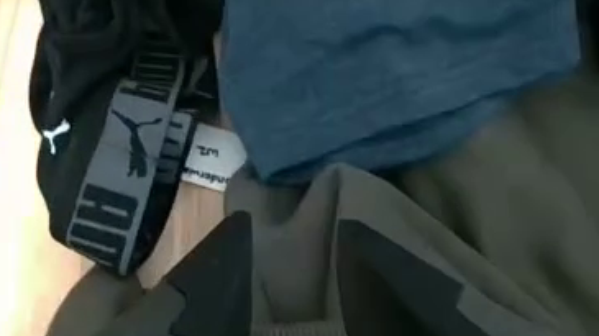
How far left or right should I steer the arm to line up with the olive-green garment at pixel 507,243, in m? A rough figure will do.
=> right: 0.11 m
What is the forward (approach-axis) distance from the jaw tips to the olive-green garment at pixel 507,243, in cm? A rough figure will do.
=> about 12 cm
